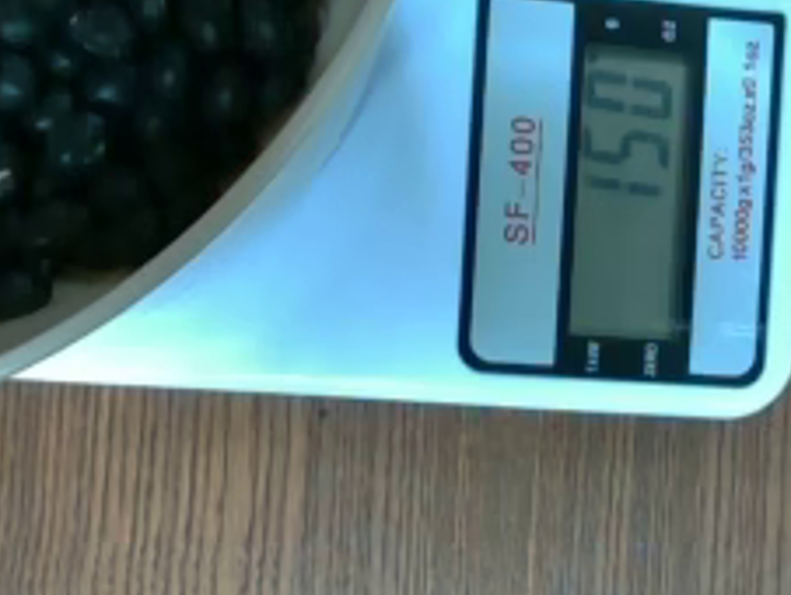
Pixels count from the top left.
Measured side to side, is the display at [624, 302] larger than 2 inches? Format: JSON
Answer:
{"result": false}
